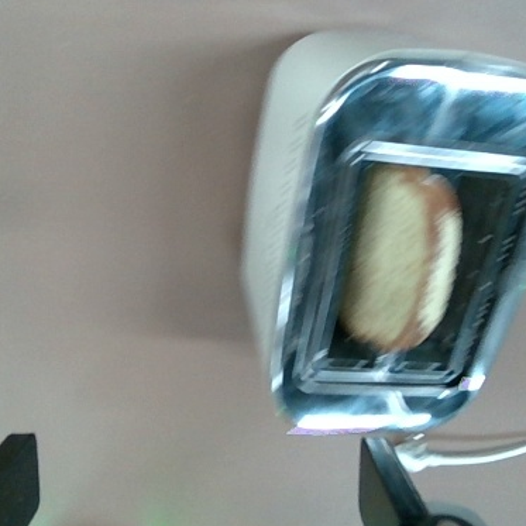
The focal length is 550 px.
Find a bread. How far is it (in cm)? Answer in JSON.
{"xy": [404, 251], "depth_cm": 30.1}
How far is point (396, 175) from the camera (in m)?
0.30
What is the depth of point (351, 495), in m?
0.68
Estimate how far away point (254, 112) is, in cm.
46.2
